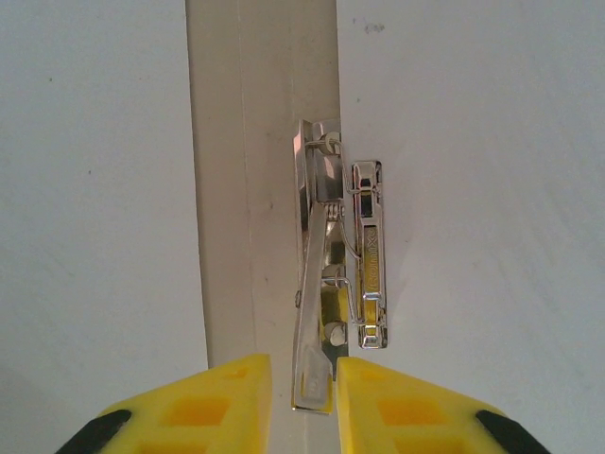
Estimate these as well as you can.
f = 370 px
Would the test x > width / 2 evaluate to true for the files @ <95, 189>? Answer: no
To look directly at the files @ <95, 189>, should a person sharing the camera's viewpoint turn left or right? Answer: left
